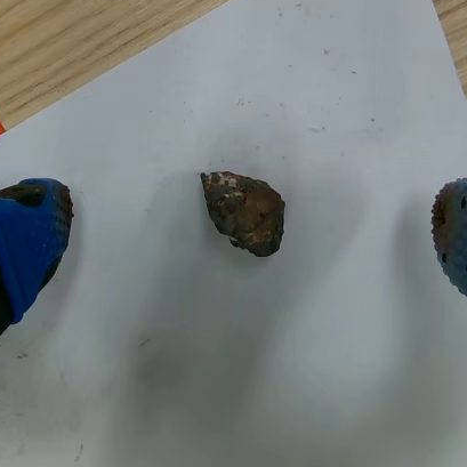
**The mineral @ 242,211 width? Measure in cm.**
approx. 2.0 centimeters

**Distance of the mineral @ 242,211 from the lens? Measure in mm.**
approx. 108 millimeters

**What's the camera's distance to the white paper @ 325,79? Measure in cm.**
approx. 12.5 centimeters

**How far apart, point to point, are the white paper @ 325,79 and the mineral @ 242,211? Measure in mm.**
approx. 47 millimeters

